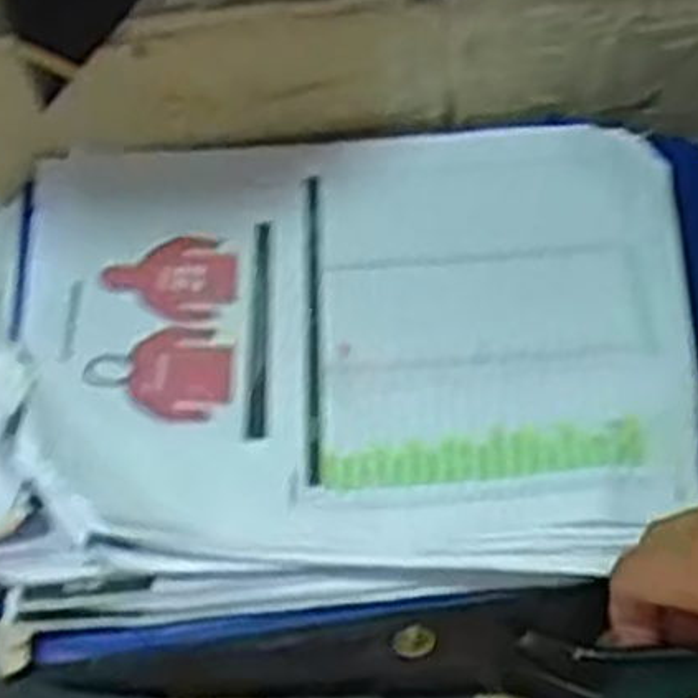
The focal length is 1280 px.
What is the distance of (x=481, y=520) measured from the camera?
51.3 centimetres

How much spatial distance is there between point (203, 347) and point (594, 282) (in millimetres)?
178

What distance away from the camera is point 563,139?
0.62m

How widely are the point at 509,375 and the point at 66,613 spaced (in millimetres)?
207

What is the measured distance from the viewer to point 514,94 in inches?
25.05

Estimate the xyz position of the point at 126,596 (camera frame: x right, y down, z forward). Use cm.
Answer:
(-8.9, 9.9, 51.9)

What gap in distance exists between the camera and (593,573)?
50.6cm

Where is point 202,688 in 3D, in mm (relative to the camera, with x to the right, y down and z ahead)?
(-58, 135, 518)

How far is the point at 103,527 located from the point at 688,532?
8.78 inches

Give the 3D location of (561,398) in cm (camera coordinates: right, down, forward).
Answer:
(9.0, 2.1, 54.0)

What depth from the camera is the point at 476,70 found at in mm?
619

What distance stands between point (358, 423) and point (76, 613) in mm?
137

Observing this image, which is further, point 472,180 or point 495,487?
point 472,180

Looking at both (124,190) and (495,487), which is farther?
(124,190)

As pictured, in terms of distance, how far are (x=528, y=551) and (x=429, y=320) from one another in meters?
0.12

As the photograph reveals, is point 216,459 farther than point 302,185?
No

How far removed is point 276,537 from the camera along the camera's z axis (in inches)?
20.20

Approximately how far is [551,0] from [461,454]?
0.711 ft

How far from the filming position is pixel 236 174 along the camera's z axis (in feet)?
2.06

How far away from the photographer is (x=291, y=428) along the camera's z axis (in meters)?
0.54

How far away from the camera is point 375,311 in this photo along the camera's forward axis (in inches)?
22.62
